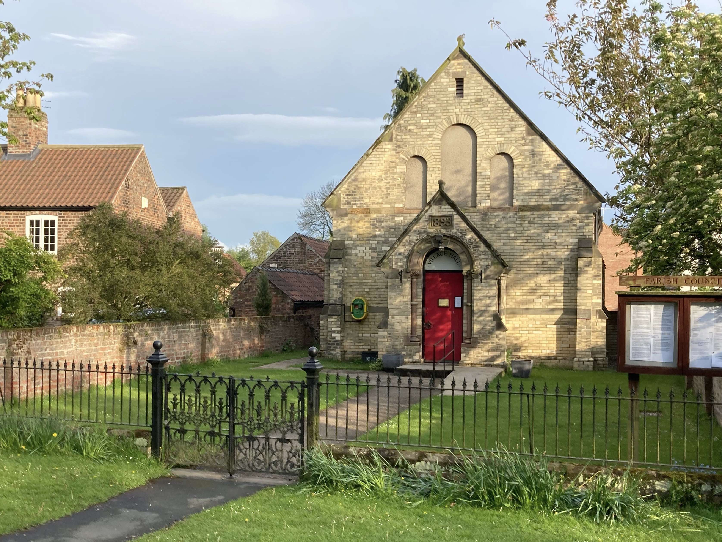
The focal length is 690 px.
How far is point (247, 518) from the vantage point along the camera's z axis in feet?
23.0

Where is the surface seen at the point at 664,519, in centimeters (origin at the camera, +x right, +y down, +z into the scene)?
(306, 251, 686)

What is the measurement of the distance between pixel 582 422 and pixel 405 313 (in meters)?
12.4

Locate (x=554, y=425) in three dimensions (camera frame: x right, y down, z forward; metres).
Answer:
(3.24, 2.59, 11.45)

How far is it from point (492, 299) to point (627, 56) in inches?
398

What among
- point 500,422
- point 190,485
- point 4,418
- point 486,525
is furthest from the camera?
point 500,422

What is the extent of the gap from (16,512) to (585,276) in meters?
16.2

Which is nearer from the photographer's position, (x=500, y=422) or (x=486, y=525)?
(x=486, y=525)

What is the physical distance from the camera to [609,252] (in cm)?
4003

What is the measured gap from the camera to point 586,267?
19.7m

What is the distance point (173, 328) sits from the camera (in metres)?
19.5

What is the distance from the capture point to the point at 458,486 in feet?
24.9

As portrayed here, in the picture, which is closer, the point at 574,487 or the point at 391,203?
the point at 574,487

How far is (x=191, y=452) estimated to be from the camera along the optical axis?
29.6ft

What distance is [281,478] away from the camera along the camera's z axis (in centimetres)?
856

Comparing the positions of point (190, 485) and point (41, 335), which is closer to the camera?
point (190, 485)

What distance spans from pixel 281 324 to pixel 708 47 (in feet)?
58.8

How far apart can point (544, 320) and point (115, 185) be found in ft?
60.8

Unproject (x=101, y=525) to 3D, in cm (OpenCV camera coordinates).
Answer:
(-258, 253, 700)

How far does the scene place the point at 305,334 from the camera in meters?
28.3

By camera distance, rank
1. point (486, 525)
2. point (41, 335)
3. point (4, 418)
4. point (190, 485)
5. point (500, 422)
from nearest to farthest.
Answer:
point (486, 525), point (190, 485), point (4, 418), point (500, 422), point (41, 335)

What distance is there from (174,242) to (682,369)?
595 inches

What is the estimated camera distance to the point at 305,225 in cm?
5991
